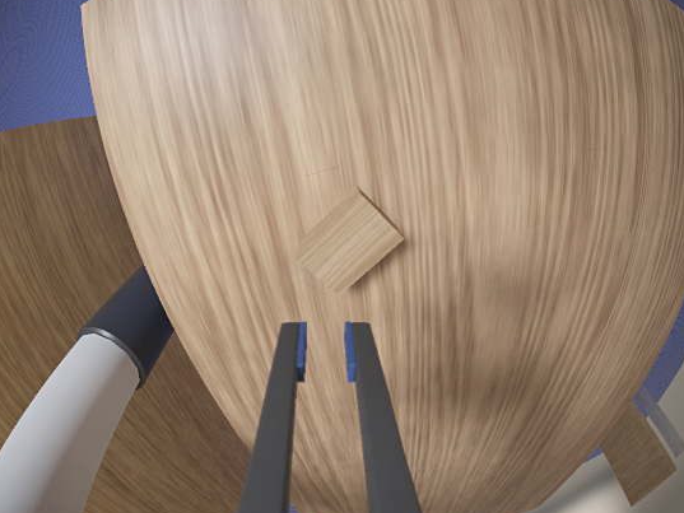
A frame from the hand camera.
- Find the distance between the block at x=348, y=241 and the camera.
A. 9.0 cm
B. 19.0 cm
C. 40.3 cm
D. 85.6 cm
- B.
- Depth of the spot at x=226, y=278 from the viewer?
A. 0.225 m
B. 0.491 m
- A.
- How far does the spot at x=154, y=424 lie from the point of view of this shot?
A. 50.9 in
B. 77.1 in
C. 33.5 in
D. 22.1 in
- D.
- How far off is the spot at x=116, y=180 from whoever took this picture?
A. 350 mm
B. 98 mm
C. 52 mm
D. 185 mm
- D.
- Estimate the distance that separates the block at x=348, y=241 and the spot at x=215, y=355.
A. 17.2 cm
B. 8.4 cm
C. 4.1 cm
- A.
